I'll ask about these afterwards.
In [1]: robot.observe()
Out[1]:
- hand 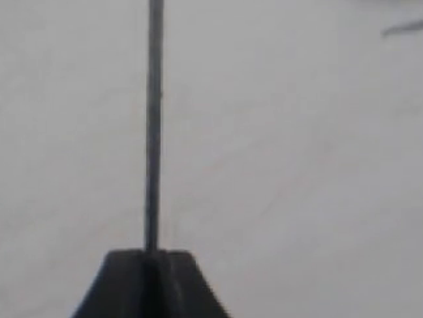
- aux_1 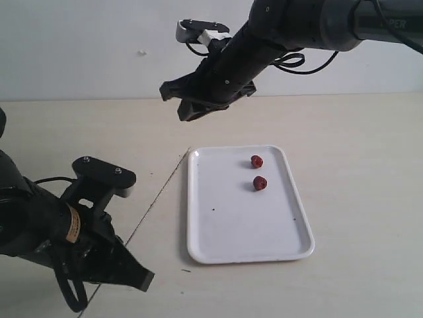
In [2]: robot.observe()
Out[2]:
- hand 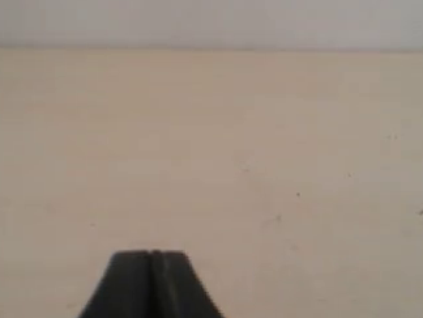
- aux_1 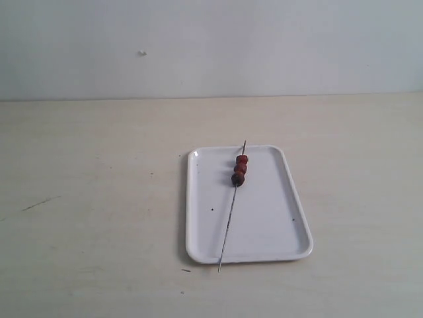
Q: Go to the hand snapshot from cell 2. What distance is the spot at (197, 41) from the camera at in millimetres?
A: About 711 millimeters from the camera.
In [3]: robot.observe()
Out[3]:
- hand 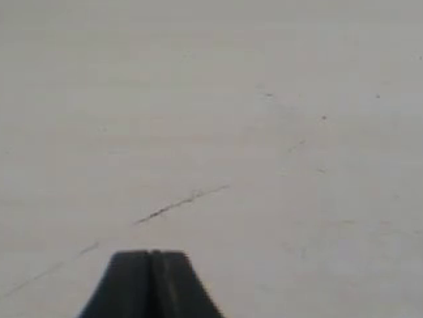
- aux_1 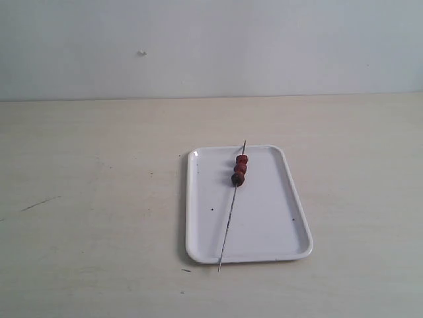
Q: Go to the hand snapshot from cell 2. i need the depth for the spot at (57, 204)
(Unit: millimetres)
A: It's about 458 millimeters away.
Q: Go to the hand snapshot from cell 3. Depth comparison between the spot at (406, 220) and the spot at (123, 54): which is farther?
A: I think the spot at (123, 54).
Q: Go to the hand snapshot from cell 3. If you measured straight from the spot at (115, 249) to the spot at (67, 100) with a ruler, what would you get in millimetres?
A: That's roughly 159 millimeters.
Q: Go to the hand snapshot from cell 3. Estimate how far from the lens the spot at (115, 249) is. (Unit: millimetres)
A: That's 357 millimeters.
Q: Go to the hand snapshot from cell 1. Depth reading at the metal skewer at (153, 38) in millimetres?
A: Around 172 millimeters.
